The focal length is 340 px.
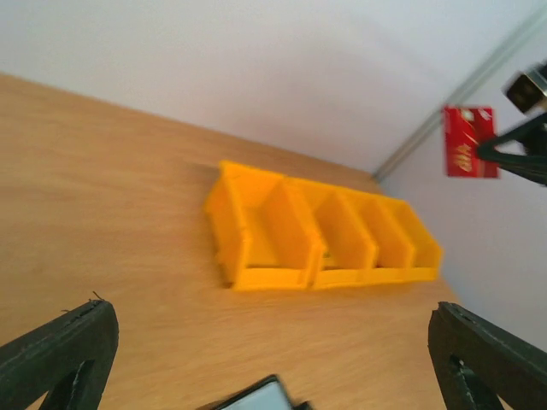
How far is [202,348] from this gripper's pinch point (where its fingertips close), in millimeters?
301

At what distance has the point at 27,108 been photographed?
1.497 feet

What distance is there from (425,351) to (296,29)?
0.591 meters

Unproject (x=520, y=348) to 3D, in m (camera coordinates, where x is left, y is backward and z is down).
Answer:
(-0.050, -0.066, 0.029)

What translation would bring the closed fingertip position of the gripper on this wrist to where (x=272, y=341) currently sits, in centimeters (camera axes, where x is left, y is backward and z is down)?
(-0.1, -31.8, 13.8)

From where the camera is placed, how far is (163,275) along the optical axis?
15.55 inches

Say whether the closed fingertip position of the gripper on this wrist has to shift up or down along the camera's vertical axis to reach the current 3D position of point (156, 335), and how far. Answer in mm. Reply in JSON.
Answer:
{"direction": "down", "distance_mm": 103}

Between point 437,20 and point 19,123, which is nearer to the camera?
point 19,123

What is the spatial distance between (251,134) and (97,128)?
1.034 ft

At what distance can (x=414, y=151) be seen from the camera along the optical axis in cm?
92.6

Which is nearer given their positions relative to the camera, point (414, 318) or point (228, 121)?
point (414, 318)

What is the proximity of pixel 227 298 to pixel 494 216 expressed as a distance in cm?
66.4

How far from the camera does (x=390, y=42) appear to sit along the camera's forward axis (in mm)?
666

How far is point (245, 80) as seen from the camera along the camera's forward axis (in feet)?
2.038

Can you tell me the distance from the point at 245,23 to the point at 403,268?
19.94 inches

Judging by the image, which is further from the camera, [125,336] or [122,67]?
[122,67]

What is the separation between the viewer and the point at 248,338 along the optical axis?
39.8 centimetres

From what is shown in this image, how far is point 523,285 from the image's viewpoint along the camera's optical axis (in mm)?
700

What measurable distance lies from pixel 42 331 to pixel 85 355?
13 millimetres

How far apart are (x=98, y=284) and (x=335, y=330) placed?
32.2 centimetres

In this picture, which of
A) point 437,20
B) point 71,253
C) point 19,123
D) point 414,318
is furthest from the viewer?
point 437,20

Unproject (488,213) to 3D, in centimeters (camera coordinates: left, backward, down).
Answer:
(-50.4, -76.8, 2.4)

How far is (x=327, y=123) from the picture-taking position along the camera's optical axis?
780 millimetres

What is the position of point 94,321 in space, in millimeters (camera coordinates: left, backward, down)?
(45, -84, 30)

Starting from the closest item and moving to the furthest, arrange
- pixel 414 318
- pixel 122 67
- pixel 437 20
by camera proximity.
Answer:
1. pixel 122 67
2. pixel 414 318
3. pixel 437 20

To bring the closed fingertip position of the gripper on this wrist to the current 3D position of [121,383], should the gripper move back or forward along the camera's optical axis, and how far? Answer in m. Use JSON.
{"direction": "forward", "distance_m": 0.202}

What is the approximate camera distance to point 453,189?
2.741 ft
